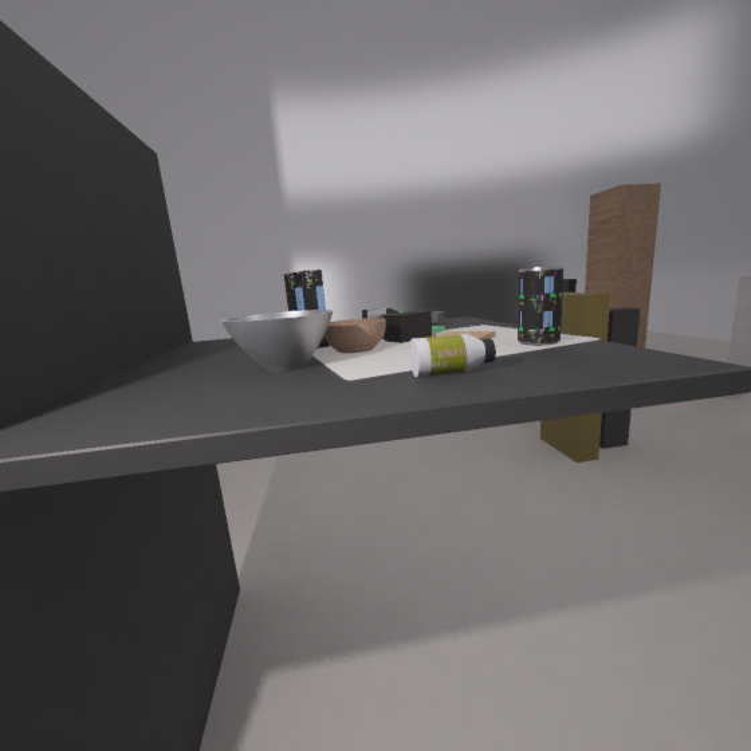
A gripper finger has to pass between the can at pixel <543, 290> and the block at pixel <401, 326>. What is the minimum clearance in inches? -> 7.4
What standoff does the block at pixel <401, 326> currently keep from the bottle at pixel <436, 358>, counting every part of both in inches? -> 9.7
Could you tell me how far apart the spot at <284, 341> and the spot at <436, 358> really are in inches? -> 8.3
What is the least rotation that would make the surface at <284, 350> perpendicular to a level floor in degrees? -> 35
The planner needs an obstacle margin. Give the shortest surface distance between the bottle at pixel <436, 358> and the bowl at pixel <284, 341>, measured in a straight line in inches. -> 5.4
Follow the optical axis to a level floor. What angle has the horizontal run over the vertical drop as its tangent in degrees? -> 76
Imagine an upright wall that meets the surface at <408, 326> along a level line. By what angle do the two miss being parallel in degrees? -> 0
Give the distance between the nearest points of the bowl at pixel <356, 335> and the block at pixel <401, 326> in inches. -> 1.4
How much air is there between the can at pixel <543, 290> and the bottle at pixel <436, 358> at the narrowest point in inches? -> 6.2
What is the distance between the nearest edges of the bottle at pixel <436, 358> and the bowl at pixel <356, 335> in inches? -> 6.5
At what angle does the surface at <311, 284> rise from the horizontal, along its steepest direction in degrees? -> 89
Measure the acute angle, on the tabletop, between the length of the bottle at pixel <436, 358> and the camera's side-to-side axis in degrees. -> 8
